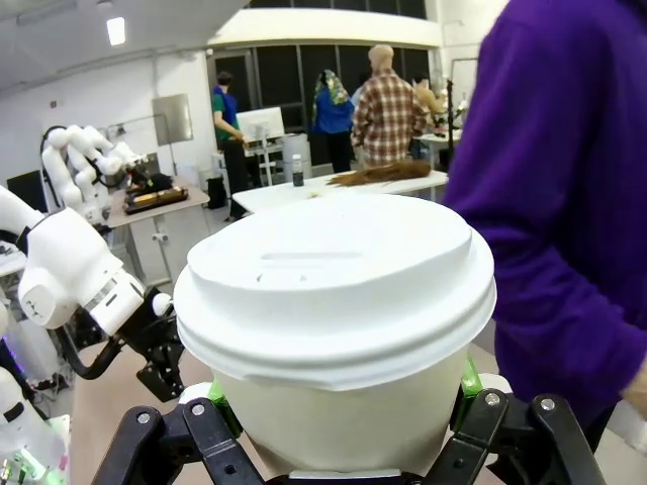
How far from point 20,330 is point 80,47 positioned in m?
3.729

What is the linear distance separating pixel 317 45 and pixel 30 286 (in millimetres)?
7014

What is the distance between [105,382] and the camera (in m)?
0.660

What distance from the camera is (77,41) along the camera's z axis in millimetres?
3148

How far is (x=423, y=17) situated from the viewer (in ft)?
21.343

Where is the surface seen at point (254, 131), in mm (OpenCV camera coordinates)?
(-920, -1573, 4700)

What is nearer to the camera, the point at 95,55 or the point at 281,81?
the point at 95,55

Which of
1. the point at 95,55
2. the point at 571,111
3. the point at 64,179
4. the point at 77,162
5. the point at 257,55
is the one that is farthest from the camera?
the point at 257,55

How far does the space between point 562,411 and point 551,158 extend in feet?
0.917

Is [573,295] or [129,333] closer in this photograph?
[573,295]

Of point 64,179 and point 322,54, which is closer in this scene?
point 64,179

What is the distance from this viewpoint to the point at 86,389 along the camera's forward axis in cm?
63.7

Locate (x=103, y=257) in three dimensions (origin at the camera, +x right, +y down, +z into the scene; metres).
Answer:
(-0.293, 0.010, 0.433)

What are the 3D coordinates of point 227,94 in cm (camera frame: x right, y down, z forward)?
(-112.4, -183.3, 399.8)

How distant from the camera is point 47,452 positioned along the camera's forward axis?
56.2 centimetres

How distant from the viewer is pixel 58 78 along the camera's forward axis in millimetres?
4355

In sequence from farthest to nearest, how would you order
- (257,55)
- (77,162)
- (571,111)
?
(257,55) → (77,162) → (571,111)

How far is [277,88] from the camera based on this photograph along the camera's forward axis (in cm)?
624.1

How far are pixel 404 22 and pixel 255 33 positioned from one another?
3.086 metres

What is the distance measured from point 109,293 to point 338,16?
23.114 ft

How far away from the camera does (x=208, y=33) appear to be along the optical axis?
4.682 m

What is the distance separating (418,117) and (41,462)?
9.054ft

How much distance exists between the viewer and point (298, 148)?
4.706 meters
